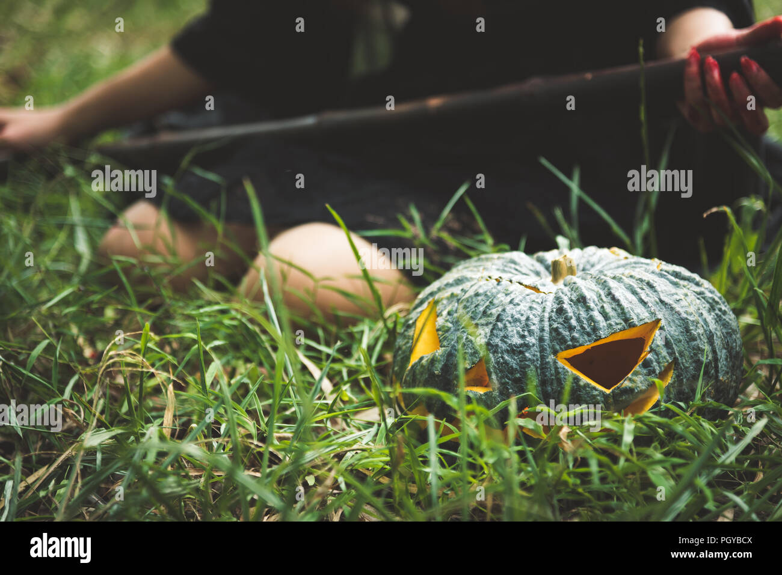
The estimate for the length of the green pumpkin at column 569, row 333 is 0.215 meters.
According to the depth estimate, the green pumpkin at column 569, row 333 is 0.440 meters from the camera.
